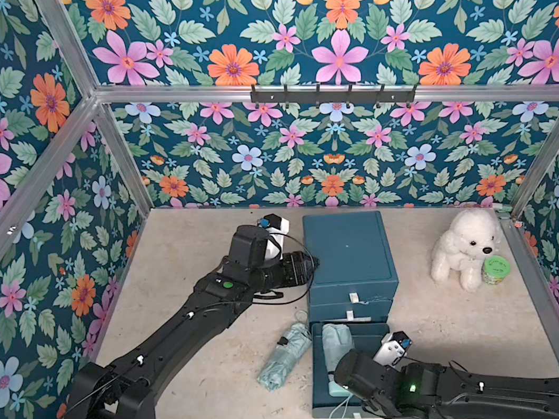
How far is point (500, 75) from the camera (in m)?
0.929
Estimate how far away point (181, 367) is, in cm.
51.8
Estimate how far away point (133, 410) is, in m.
0.414
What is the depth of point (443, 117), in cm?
102.4
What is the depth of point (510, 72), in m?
0.922
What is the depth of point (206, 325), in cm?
54.9
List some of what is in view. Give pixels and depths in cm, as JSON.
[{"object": "black hook rail", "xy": [349, 97], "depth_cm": 93.6}, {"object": "white plush dog toy", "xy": [473, 235], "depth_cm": 92.5}]
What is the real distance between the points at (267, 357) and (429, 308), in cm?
43.7
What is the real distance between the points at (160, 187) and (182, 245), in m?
0.211
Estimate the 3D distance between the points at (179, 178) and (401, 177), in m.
0.675
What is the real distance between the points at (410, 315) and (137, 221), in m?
0.887
